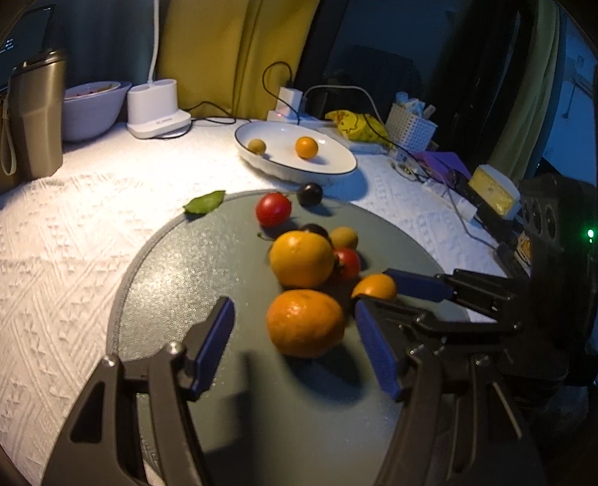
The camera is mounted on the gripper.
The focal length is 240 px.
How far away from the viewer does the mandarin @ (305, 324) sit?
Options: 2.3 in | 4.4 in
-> 4.4 in
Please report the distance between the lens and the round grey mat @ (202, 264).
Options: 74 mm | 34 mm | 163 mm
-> 163 mm
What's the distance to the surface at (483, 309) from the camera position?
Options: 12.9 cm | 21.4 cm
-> 12.9 cm
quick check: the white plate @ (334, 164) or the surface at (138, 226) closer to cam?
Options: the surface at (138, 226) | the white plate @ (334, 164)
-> the surface at (138, 226)
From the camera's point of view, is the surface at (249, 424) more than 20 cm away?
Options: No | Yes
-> No
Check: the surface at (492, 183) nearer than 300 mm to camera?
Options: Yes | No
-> No
